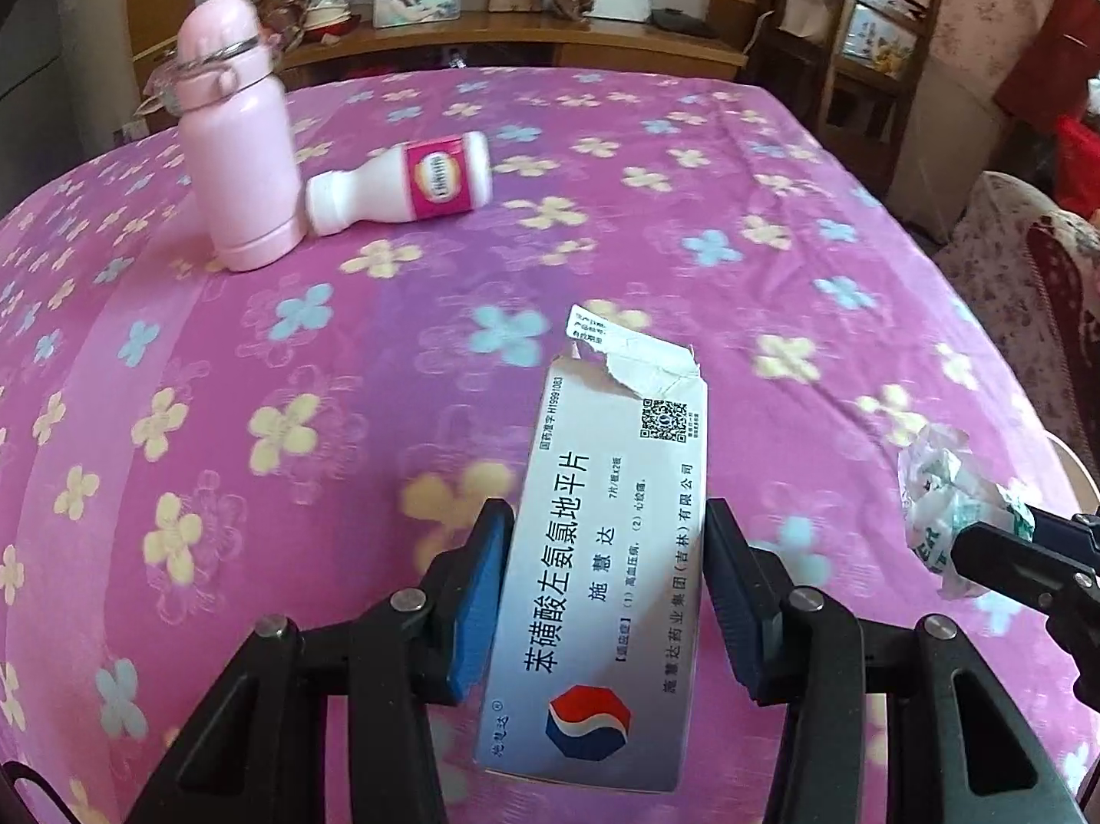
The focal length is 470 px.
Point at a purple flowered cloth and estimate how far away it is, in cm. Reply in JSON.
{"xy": [211, 450], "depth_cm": 15.4}
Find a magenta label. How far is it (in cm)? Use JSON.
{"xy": [433, 163], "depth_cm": 23.1}
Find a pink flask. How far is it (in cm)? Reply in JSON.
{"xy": [237, 142], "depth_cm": 16.5}
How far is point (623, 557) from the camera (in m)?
0.102
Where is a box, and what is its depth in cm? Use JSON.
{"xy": [586, 700], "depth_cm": 8.3}
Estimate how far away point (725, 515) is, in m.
0.107
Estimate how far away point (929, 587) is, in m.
0.159
